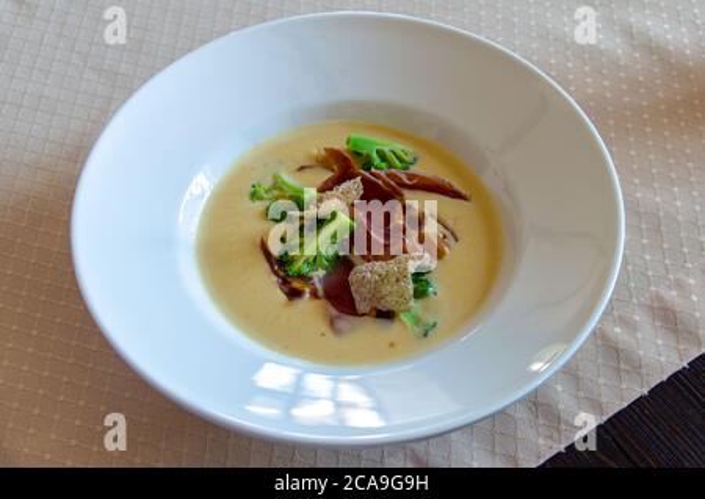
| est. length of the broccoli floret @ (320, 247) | 4.2 cm |
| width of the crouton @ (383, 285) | 2.8 cm |
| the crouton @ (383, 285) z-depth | 54.8 cm |
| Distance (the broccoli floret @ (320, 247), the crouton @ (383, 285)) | 4.2 cm |
